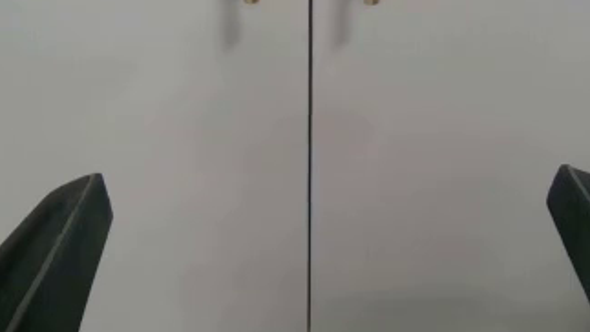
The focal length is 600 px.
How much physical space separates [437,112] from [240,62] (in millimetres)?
171

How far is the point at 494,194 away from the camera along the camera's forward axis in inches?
22.75

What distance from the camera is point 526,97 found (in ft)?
1.66

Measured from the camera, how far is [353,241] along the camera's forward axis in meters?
0.62

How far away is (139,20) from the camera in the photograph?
46.4 cm

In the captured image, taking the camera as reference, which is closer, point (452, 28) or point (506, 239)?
point (452, 28)

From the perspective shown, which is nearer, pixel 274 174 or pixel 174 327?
pixel 274 174

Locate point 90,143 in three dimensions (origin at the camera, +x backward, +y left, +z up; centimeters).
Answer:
(-54.0, 18.4, 2.0)

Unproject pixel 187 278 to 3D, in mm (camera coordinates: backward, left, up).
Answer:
(-667, 121, -126)

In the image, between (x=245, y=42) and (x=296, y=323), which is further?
(x=296, y=323)

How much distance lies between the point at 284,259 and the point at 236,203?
9.7cm

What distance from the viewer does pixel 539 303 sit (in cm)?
69.2

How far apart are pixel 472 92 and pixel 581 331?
0.41 m

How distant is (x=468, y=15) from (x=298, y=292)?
364mm

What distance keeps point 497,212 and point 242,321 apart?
32.8cm

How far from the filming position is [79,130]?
1.743ft

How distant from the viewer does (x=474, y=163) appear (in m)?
0.55

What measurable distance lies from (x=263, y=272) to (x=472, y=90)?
300mm

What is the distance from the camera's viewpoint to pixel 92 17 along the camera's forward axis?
0.46 meters

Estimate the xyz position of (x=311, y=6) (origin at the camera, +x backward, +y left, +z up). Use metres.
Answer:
(-0.457, -0.012, 0.118)

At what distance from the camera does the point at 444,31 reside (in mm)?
468
